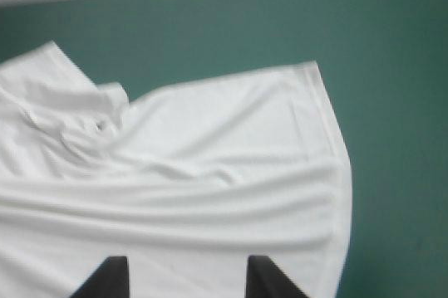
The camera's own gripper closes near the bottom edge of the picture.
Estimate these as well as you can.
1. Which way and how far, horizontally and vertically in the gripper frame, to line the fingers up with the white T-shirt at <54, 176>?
Left 15.1 centimetres, down 9.6 centimetres.
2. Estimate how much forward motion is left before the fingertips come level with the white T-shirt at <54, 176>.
34.3 centimetres.
